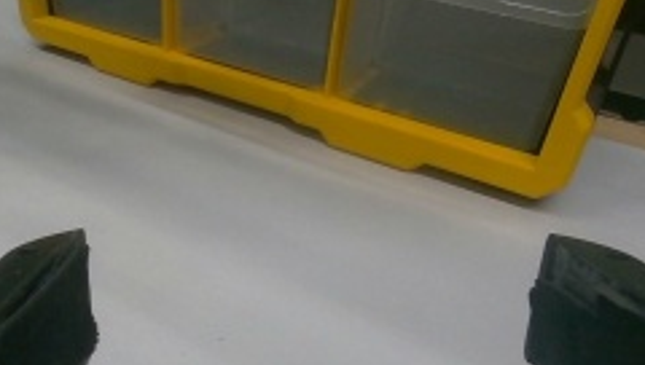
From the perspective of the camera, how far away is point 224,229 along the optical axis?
0.267 m

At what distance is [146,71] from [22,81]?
0.086 m

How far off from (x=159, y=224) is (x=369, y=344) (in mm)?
113

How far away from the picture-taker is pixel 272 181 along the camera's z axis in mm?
310

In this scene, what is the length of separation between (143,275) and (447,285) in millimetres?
128

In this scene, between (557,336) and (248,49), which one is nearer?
(557,336)

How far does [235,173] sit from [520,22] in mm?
154

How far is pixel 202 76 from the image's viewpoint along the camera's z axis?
14.77 inches

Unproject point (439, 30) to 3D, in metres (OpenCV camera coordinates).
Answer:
(0.056, -0.074, 0.306)

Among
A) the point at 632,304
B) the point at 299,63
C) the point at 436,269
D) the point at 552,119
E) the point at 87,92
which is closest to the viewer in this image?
the point at 632,304

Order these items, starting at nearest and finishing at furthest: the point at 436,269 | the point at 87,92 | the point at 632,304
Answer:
the point at 632,304
the point at 436,269
the point at 87,92

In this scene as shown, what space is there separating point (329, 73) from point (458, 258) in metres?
0.132

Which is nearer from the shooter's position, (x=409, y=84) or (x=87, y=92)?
(x=409, y=84)

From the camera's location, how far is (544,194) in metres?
0.305

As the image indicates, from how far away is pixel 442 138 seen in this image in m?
0.319

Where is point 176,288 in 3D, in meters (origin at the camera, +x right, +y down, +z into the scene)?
(-0.059, 0.043, 0.229)

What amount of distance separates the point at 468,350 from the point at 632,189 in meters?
0.179

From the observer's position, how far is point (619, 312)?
7.9 cm

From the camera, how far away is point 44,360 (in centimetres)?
7.2

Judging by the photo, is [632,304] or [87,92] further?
[87,92]

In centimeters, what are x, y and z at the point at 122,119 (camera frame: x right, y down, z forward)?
(-12.3, -3.9, 35.2)

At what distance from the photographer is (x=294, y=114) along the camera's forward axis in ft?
1.160

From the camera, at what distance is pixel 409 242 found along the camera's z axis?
0.276m
